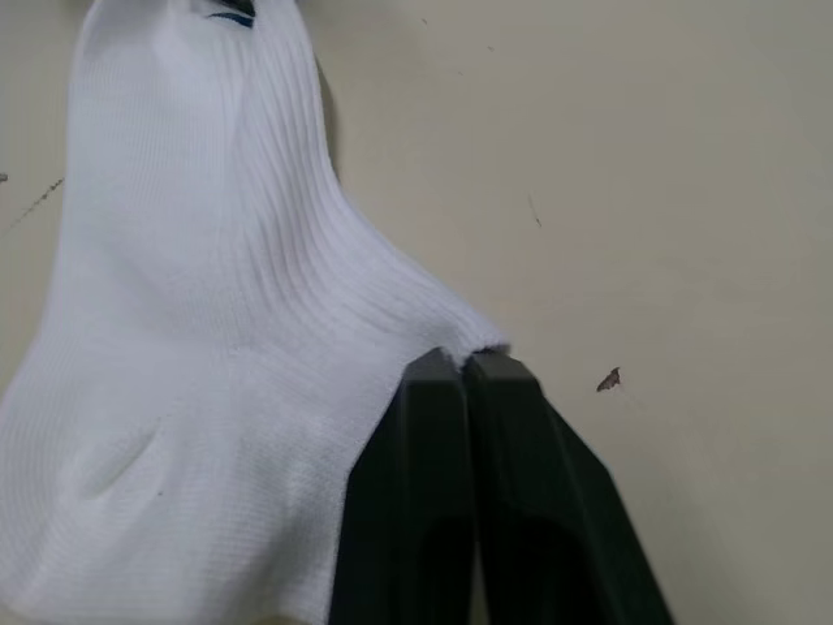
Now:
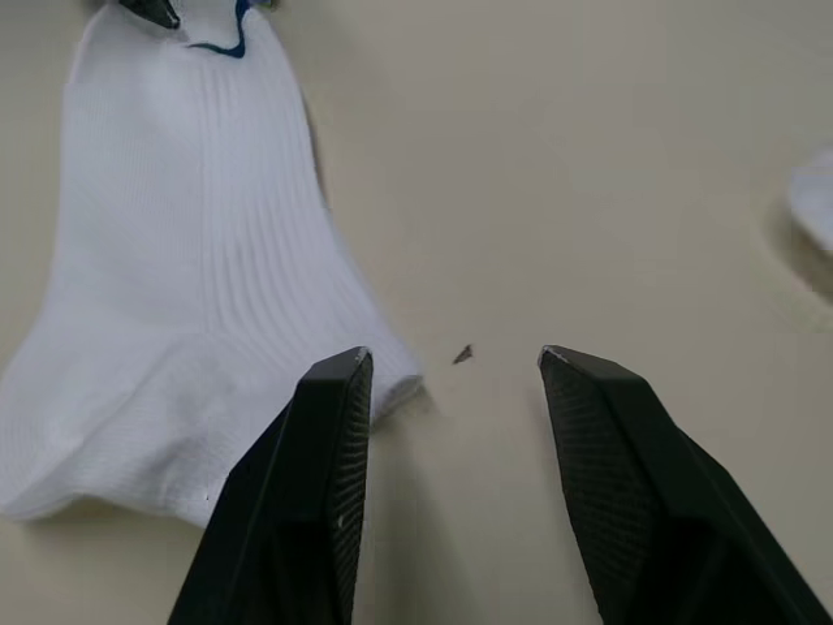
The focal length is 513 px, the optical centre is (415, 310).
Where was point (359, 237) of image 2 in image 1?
[474, 217]
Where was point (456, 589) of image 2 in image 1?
out of view
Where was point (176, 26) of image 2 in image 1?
out of view
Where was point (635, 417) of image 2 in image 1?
on the gripper
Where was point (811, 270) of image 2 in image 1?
out of view
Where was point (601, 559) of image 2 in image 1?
on the gripper
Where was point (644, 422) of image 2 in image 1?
on the gripper
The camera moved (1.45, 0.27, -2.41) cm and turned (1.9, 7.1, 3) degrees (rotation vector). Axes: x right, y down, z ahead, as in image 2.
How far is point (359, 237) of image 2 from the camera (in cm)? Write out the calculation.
In image 1: (474, 217)
Lens distortion: small
Without the rotation = (474, 217) rotated by (-1.9, -7.1, -3) degrees = (406, 234)
Disparity in x = 406 - 359 = 47 px
Pixels from centre = 406 - 415 = -9 px
Depth = (focal length * move right - pixels from centre * move ahead) / disparity = (513 * 1.45 - (-9) * (-2.41)) / 47 = (743.85 - 21.69) / 47 = 722.16 / 47 = 15.4 cm
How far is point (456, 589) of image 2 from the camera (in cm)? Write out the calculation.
In image 1: out of view, so can't triangulate
Depth ≈ 10.1 cm
